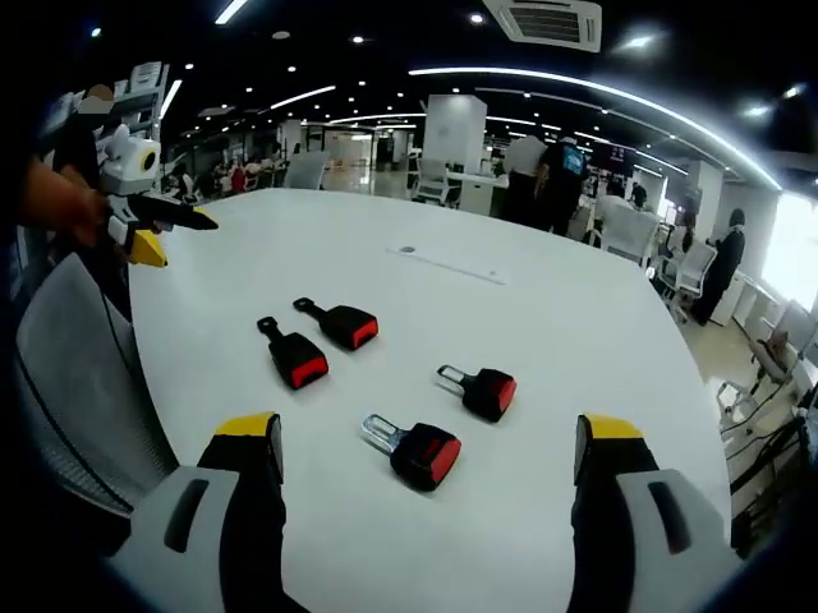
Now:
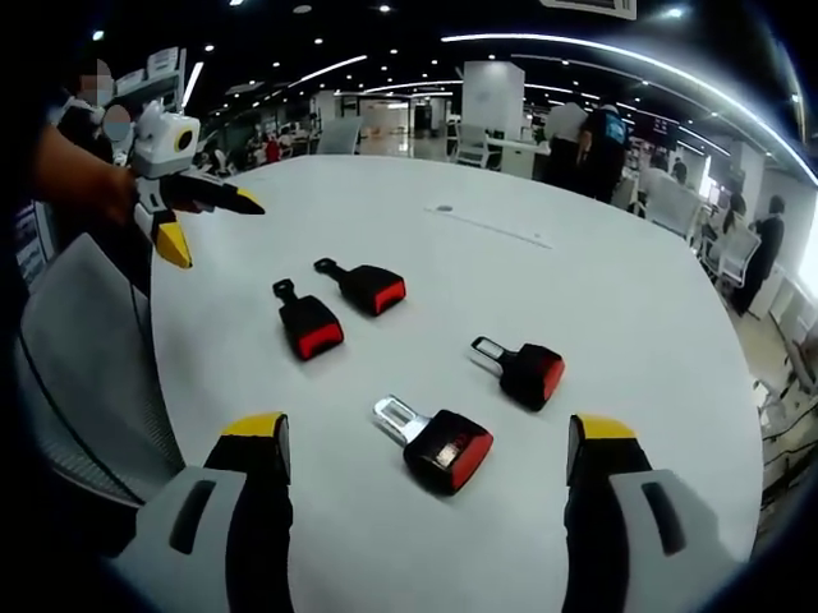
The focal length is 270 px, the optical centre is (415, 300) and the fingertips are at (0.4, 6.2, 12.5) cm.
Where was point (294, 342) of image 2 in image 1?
[285, 373]
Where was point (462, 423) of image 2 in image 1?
[435, 432]
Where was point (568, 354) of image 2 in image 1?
[520, 375]
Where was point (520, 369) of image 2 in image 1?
[479, 389]
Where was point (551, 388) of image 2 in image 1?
[506, 403]
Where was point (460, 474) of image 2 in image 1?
[438, 473]
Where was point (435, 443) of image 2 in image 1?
[415, 449]
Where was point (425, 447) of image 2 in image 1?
[407, 453]
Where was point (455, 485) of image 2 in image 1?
[434, 483]
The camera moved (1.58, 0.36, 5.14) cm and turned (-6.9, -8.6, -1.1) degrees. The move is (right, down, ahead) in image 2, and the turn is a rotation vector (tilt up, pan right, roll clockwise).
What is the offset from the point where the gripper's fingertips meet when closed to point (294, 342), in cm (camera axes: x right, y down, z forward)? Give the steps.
Same point in image 1: (285, 373)
Lens distortion: too large to triangulate
Depth: about 24.5 cm
Right of the camera: about -11.9 cm
Down from the camera: about 4.1 cm
From the fingertips = (right, down, depth) - fingertips = (-11.9, 4.1, 24.5) - (0.4, 6.2, 12.5) = (-12.3, -2.1, 12.0) cm
Would closing now pinch that exact spot? no
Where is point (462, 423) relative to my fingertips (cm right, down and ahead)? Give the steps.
Same point in image 1: (435, 432)
Lens distortion: too large to triangulate
Depth: about 17.4 cm
Right of the camera: about 3.2 cm
Down from the camera: about 8.6 cm
From the fingertips = (right, down, depth) - fingertips = (3.2, 8.6, 17.4) - (0.4, 6.2, 12.5) = (2.8, 2.4, 4.9) cm
Would closing now pinch that exact spot? no
